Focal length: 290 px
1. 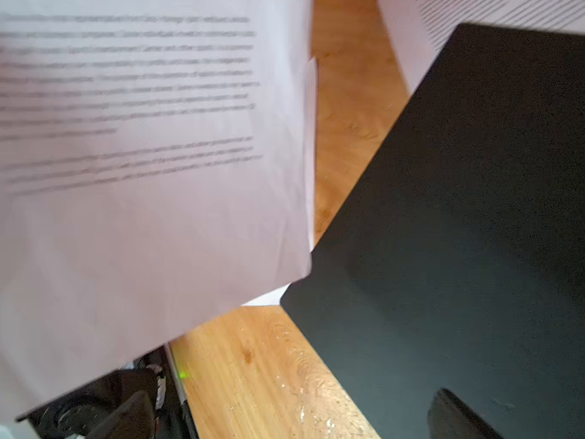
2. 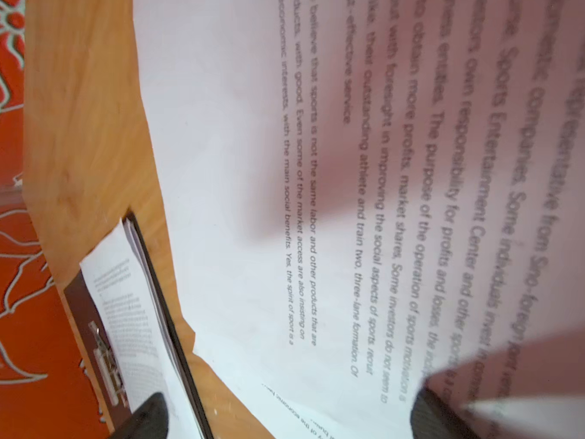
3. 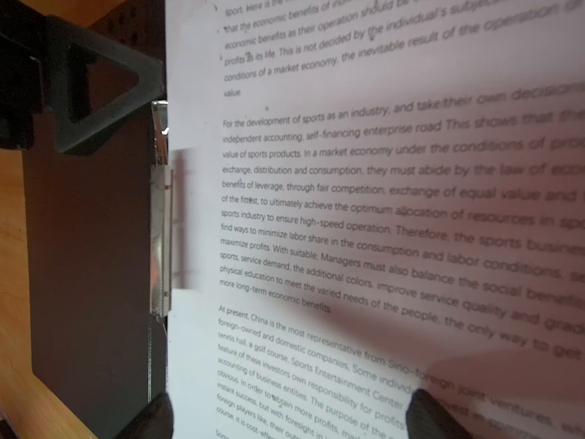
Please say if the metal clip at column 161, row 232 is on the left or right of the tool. left
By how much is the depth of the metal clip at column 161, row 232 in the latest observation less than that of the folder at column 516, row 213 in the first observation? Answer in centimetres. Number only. 6.5
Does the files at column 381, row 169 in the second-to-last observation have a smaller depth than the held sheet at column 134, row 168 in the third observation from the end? yes
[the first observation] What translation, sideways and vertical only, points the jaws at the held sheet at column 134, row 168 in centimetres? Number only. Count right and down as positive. (-7.7, -5.2)
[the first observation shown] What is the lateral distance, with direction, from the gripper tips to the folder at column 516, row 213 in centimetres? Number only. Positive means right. +16.1
